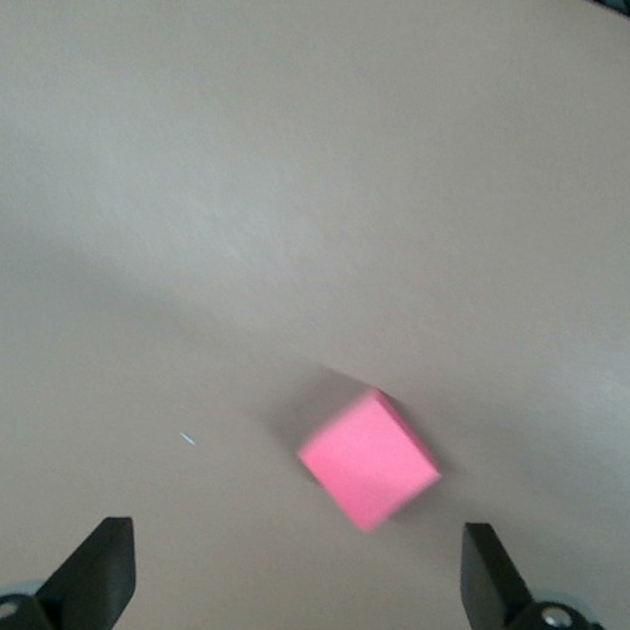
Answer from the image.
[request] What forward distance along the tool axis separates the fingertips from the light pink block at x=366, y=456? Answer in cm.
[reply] Roughly 17.4 cm ahead of the tips.
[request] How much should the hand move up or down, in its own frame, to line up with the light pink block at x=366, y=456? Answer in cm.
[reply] Move 2.4 cm down.
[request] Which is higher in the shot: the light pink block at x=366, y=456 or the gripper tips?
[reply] The light pink block at x=366, y=456 is higher in the shot.
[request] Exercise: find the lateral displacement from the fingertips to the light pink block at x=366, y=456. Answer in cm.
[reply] I'd say 3.0 cm to the right.
